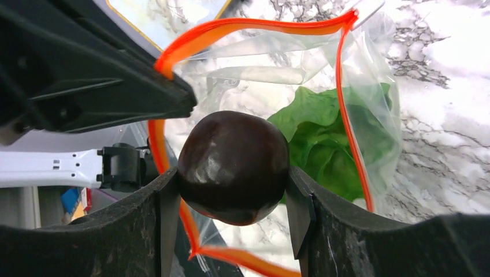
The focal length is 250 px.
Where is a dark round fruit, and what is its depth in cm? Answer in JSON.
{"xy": [233, 158], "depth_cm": 11.7}
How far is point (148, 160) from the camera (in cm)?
52.6
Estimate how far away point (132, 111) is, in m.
0.136
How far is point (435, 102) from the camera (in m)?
0.271
